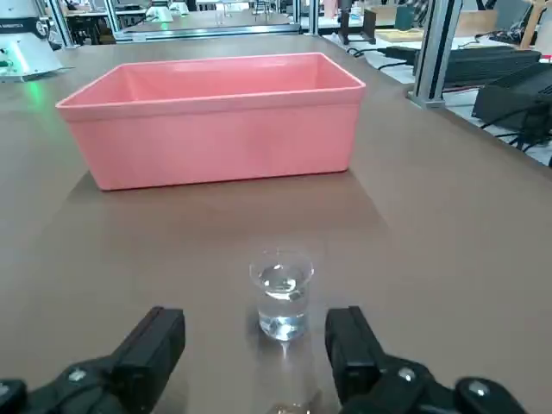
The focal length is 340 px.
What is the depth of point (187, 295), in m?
0.252
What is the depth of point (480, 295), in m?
0.241
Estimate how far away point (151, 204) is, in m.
0.361
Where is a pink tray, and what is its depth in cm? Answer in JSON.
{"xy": [215, 129], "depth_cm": 35.4}
